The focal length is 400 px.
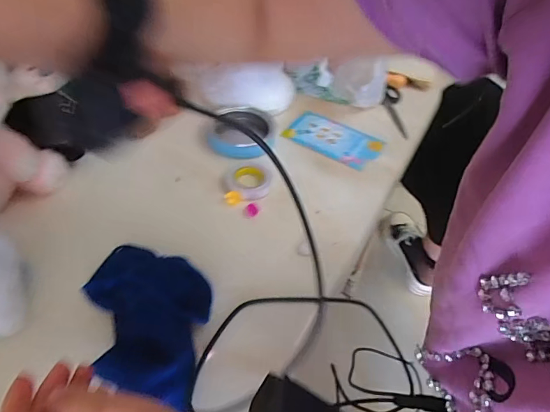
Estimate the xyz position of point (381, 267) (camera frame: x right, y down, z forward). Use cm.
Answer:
(28.0, 16.2, 105.0)

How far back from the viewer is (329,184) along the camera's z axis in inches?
21.92

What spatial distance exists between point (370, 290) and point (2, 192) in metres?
0.794

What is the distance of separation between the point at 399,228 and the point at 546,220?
2.898 feet

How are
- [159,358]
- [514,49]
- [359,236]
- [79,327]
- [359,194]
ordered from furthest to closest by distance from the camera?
[359,194] → [359,236] → [79,327] → [159,358] → [514,49]

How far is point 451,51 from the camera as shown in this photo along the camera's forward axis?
21.0 cm

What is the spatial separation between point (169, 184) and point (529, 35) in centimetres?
43.5

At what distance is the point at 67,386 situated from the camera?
240 millimetres

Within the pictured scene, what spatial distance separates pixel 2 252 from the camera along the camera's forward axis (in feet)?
1.207

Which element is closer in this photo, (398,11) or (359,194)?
(398,11)

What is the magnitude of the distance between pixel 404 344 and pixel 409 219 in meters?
0.413

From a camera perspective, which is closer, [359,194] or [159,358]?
[159,358]

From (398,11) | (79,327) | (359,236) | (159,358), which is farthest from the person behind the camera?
(359,236)

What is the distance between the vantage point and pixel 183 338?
0.354 m

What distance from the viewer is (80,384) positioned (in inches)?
9.56

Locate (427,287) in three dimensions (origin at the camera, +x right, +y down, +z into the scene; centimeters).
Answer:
(36.8, 19.7, 96.1)

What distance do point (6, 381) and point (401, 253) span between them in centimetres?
87.4

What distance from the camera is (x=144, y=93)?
0.662 feet

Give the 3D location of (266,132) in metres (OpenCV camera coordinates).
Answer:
(-0.012, -0.111, 0.605)

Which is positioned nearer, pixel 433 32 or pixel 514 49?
pixel 514 49

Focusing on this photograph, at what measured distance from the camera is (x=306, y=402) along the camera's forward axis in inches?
9.98

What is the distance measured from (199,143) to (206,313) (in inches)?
10.84

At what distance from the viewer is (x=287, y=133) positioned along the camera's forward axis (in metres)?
0.625
